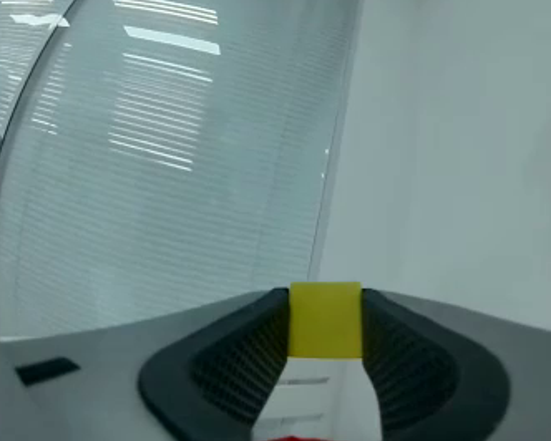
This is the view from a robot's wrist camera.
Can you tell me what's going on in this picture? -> A gripper with dark fingers holds a small block up in front of a pale wall and a large glassy panel with striped reflections.
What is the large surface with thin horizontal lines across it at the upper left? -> A glass panel or window, apparently with blinds
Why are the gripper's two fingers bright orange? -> They aren't orange; they're black.
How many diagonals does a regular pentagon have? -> A regular pentagon has five diagonals.
Depth comparison between the spot at pixel (447, 276) and the spot at pixel (146, 302): which is farther? -> the spot at pixel (146, 302)
How far into the scene is the spot at pixel (410, 229), counting from the camera? -> 70.5 cm
Which one is closer to the lens, the spot at pixel (472, 115) or the yellow block located at (326, 319), in this image? -> the yellow block located at (326, 319)
